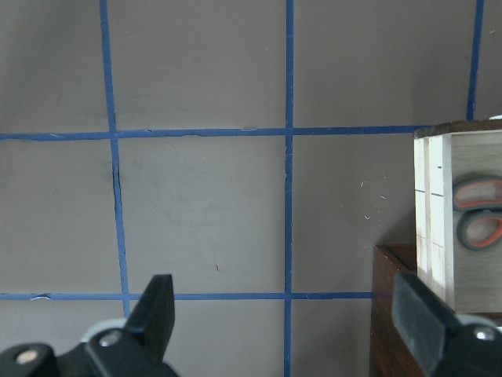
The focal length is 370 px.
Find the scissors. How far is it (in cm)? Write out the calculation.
Location: (476, 195)
Endpoints: (477, 177), (477, 250)
Size in pixels = 250 - 177 = 73 px
Actual size: about 7.5 cm
Depth = focal length * actual size / size in pixels = 370 * 7.5 / 73 = 38.0 cm
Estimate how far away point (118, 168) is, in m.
0.51
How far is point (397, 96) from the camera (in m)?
0.48
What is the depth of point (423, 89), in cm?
48.0
